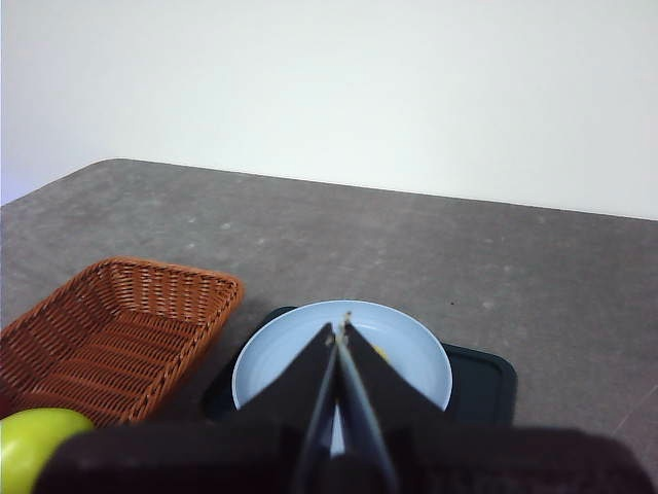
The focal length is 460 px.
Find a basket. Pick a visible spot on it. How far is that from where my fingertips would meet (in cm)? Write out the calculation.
Where the fingertips would meet: at (340, 357), depth ≈ 12.3 cm
Basket: at (101, 350), depth ≈ 48.3 cm
Forward = object depth - fingertip depth = 48.3 - 12.3 = 36.0 cm
Right of the fingertips ≈ -24.6 cm
Down from the fingertips ≈ 7.9 cm
Straight-line distance = √(forward² + right² + down²) = √(36.0² + (-24.6)² + 7.9²) = 44.3 cm
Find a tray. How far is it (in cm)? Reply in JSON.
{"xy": [483, 396], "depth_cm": 42.5}
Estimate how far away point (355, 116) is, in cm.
77.3
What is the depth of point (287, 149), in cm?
85.0
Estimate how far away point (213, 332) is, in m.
0.430
